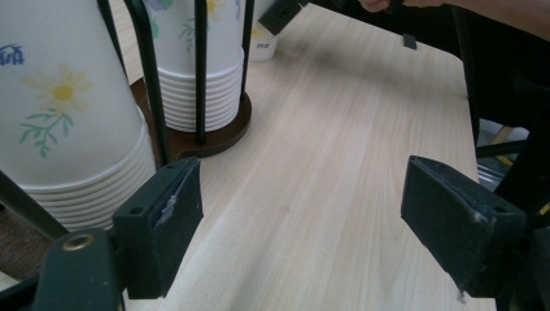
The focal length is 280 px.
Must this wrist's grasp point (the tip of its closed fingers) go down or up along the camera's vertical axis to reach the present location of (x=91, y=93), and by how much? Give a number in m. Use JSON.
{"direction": "up", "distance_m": 0.032}

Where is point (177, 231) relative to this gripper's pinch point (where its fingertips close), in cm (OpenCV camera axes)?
(-3.7, 1.4, -3.5)

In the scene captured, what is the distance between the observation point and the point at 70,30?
0.094 meters

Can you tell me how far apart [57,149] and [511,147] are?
1.394m

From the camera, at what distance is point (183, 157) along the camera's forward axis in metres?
0.207

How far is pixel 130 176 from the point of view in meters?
0.147

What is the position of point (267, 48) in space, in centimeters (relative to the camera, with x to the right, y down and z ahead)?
(-0.8, -12.0, 31.4)

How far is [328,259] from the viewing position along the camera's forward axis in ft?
0.605

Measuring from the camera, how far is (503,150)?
110.4cm

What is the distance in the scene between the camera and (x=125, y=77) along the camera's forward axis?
13.2 centimetres

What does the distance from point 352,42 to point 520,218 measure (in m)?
0.397

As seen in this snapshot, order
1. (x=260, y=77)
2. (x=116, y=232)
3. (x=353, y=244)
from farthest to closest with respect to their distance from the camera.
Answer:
(x=260, y=77) > (x=353, y=244) > (x=116, y=232)

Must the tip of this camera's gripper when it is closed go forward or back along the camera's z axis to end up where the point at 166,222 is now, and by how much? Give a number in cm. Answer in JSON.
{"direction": "back", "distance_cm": 4.2}

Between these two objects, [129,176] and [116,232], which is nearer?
[116,232]

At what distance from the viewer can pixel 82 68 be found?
0.337ft

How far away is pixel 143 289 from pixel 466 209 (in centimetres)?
8.1

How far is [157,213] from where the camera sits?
0.223ft

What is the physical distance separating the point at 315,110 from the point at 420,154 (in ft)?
0.364

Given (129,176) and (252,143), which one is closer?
(129,176)

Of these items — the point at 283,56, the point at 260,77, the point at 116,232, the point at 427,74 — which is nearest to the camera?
the point at 116,232

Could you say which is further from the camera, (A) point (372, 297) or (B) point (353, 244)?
(B) point (353, 244)

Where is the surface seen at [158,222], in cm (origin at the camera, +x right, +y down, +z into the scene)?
(-2.8, 1.6, 6.7)

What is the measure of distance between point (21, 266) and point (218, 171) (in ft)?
0.392

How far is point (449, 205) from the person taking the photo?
7.5 cm

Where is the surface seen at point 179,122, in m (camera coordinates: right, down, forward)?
(-0.071, -0.025, 0.208)

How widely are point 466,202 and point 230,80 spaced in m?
0.167

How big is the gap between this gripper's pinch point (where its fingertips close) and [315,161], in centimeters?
12.9
